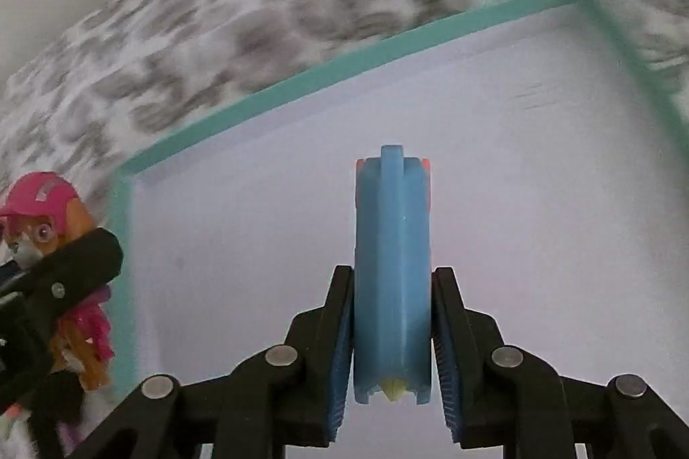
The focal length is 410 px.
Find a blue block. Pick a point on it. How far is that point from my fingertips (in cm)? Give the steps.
Where the fingertips would meet: pixel (392, 284), depth ~ 12.9 cm
Blue block: pixel (393, 300), depth ~ 9.6 cm
Forward = object depth - fingertip depth = 9.6 - 12.9 = -3.3 cm
Right of the fingertips ~ 0.0 cm
Down from the fingertips ~ -0.5 cm
Distance = sqrt(forward**2 + right**2 + down**2) = sqrt((-3.3)**2 + 0.0**2 + (-0.5)**2) = 3.3 cm
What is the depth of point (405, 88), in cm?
21.4
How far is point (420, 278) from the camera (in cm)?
9.9
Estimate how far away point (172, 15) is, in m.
0.325
